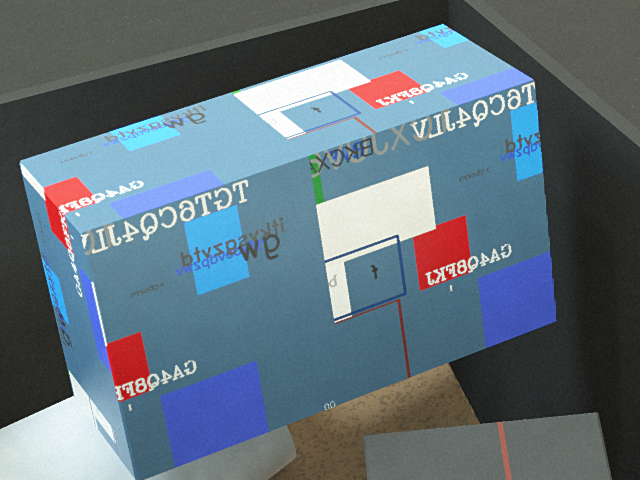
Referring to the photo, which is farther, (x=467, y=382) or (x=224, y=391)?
(x=467, y=382)

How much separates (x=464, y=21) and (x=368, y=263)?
179 mm

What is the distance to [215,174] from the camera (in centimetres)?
65.4

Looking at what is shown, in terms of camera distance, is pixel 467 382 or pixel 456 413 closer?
pixel 456 413

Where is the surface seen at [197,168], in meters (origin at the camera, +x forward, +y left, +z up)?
(0.660, 0.040, 0.023)

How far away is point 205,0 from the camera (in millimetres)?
3243

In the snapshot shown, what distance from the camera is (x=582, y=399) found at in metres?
0.82

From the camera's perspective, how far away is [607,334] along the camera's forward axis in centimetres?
78.9

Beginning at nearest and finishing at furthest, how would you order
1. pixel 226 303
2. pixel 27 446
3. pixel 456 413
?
pixel 226 303, pixel 27 446, pixel 456 413

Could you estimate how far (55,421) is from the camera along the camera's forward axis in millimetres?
730

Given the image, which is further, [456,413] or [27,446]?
[456,413]

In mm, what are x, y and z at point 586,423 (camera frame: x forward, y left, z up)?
(681, -90, -62)

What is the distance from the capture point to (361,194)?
2.203 ft

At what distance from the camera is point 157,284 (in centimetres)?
65.0

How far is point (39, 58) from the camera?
10.178 ft

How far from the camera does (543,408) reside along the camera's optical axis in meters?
0.86

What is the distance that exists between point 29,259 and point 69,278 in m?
0.14

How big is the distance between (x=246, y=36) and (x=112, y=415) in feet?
0.63

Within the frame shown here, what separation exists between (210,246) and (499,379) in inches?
10.71

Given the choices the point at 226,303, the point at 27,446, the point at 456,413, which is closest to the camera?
the point at 226,303

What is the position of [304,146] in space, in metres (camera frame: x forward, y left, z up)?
(0.663, 0.005, 0.031)

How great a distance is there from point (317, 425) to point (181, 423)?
4.76 inches

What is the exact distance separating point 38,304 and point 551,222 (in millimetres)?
210
